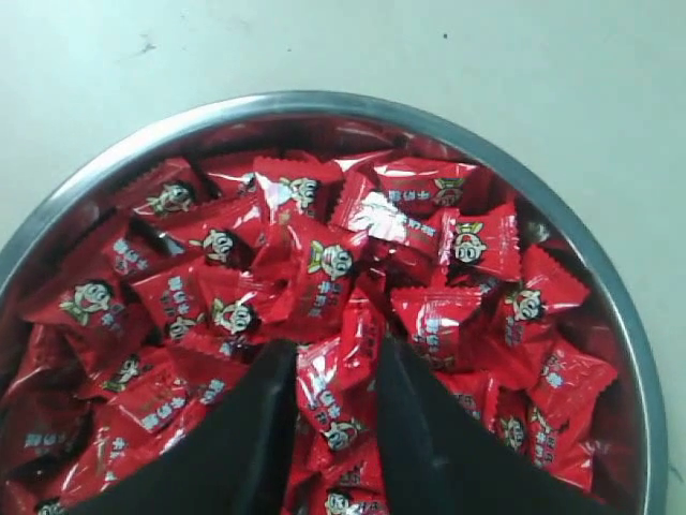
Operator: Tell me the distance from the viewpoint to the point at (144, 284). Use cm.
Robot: Roughly 18.9 centimeters.
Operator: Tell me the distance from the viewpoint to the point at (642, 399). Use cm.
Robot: Roughly 17.5 centimeters.
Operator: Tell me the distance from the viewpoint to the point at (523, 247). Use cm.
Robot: Roughly 19.6 centimeters.
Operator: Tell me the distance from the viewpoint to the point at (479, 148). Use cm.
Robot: Roughly 18.2 centimeters.
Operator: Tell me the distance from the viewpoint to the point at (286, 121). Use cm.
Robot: Roughly 18.8 centimeters.
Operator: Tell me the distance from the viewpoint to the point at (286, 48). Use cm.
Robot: Roughly 22.3 centimeters.
